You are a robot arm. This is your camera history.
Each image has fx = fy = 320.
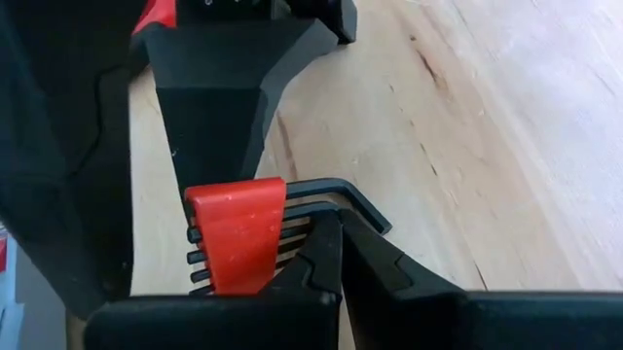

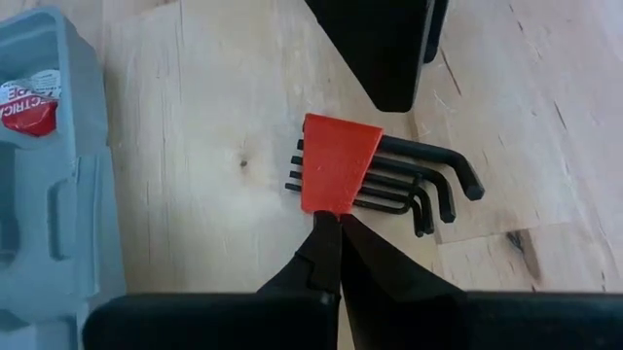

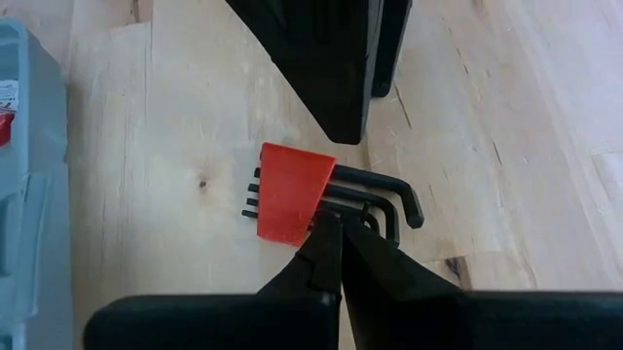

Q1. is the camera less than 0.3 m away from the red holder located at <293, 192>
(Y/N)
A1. Y

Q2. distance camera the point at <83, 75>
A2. Somewhere near 0.153 m.

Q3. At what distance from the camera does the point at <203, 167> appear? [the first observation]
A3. It's about 0.113 m away.

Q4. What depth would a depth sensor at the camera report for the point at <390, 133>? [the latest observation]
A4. It's about 0.131 m away.

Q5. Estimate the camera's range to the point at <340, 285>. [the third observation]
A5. The point at <340, 285> sits about 0.062 m away.

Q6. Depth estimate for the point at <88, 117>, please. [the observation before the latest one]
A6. Approximately 0.120 m.

